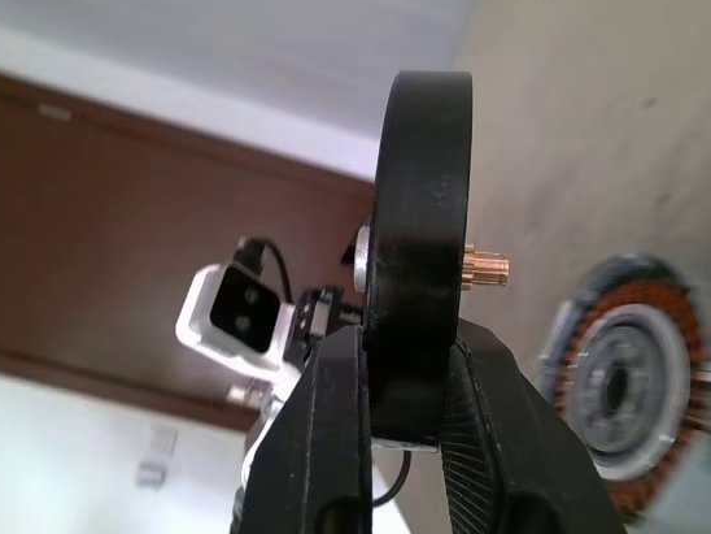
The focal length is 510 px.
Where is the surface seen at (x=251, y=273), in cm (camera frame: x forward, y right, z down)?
(27.3, -5.6, 0.4)

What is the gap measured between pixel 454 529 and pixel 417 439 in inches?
0.66

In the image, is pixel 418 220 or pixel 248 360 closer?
pixel 418 220

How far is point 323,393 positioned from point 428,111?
52 mm

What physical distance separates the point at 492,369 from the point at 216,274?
215mm

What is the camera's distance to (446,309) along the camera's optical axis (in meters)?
0.082

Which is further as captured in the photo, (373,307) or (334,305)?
(334,305)

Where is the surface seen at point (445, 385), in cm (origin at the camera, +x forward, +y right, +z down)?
(8.5, 1.5, 2.0)

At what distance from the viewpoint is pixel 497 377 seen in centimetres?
7.4

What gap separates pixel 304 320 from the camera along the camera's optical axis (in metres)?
0.278

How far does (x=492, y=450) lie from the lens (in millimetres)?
63

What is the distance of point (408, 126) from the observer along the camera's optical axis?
90 millimetres

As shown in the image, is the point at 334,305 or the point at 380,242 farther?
the point at 334,305

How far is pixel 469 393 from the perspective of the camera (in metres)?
0.072

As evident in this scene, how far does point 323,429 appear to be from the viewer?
0.065 metres

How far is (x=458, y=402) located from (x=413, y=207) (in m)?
0.031

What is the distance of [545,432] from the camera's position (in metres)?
0.066

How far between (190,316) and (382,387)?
191mm

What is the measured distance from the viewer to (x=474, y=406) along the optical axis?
0.227 feet

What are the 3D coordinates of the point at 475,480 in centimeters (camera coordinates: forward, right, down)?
(6.7, 1.6, 2.8)

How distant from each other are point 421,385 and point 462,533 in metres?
0.023
